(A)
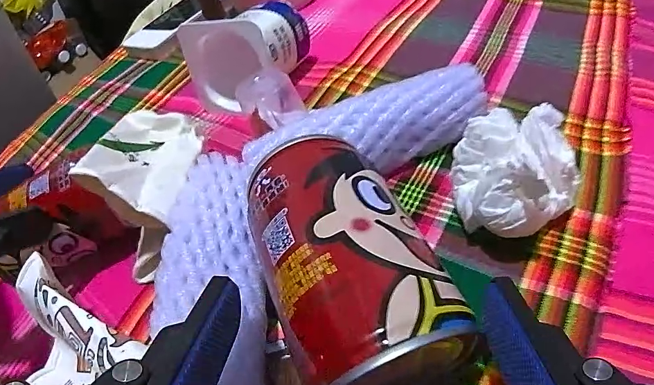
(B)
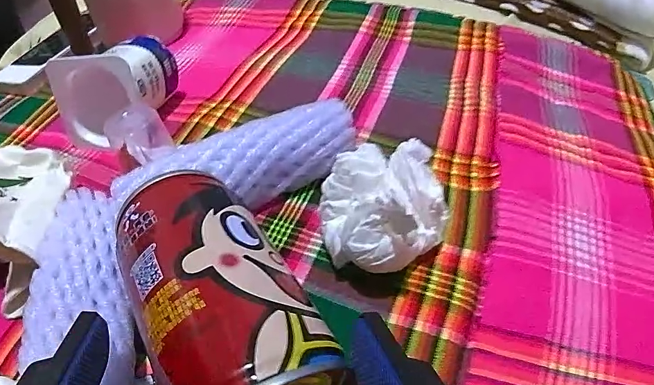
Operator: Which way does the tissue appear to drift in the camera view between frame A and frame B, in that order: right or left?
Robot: Left
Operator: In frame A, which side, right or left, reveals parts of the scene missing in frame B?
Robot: Left
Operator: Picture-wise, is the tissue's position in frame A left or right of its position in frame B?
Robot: Right
